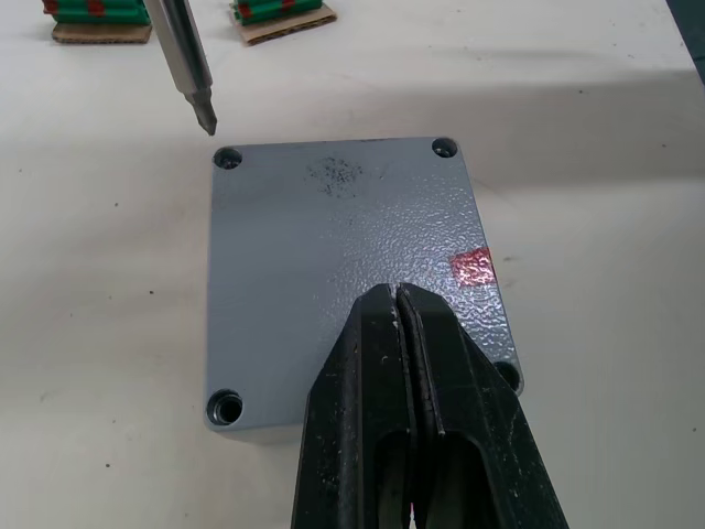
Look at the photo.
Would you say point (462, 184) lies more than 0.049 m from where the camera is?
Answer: Yes.
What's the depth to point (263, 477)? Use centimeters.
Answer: ~13.1 cm.
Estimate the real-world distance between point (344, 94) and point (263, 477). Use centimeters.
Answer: ~16.4 cm.
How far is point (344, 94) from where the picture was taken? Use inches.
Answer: ~8.1 in.
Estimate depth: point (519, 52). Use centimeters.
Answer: ~22.8 cm.
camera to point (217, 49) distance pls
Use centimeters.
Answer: ~21.5 cm.
